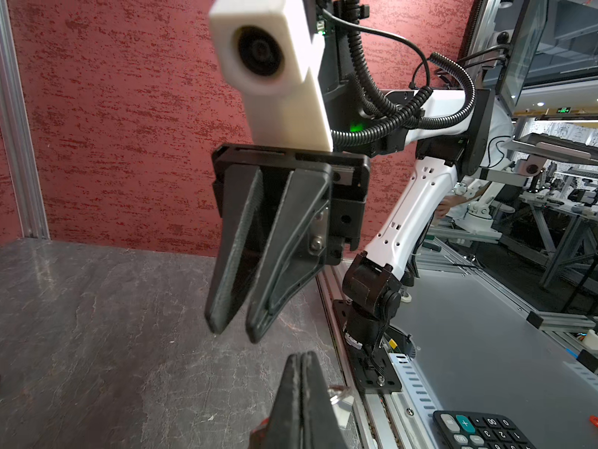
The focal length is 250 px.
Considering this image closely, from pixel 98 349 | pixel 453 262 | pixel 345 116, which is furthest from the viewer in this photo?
pixel 453 262

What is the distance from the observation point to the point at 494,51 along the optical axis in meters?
0.496

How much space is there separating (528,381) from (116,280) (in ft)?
2.609

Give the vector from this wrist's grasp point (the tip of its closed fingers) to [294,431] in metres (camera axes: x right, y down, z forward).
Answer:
(-0.001, -0.003, -0.032)

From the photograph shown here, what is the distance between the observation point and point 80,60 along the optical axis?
554mm

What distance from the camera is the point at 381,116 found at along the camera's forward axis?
0.225 meters

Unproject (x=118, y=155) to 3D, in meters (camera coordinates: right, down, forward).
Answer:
(-0.442, -0.160, 0.622)

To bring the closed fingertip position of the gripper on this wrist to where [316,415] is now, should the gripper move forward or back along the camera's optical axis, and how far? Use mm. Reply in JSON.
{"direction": "back", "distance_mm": 28}

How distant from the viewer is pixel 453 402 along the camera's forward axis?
384mm

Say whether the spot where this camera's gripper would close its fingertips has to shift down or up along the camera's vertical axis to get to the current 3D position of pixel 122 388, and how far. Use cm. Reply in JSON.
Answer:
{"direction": "down", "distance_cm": 14.7}

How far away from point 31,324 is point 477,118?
739 millimetres

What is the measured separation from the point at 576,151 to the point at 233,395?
2.321 ft

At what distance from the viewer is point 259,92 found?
0.359ft

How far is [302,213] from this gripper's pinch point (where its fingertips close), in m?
0.063

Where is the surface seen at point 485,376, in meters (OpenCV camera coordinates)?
(0.326, 0.248, 0.438)

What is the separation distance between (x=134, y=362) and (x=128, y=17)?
2.072 ft

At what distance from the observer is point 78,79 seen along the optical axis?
1.854 ft

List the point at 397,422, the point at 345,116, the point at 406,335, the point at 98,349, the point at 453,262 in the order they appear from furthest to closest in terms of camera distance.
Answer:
the point at 453,262
the point at 406,335
the point at 98,349
the point at 397,422
the point at 345,116

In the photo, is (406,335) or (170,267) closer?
(406,335)

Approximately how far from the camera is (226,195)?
13.4 centimetres

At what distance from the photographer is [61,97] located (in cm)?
57.3

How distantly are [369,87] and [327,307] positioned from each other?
434 mm

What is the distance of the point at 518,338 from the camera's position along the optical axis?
1.800 ft

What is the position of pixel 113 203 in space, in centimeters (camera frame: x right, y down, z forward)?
(-48.1, -5.1, 66.0)

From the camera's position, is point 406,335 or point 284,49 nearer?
point 284,49

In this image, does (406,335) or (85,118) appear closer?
(406,335)

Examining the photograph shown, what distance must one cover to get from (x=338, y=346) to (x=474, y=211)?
42.86 inches
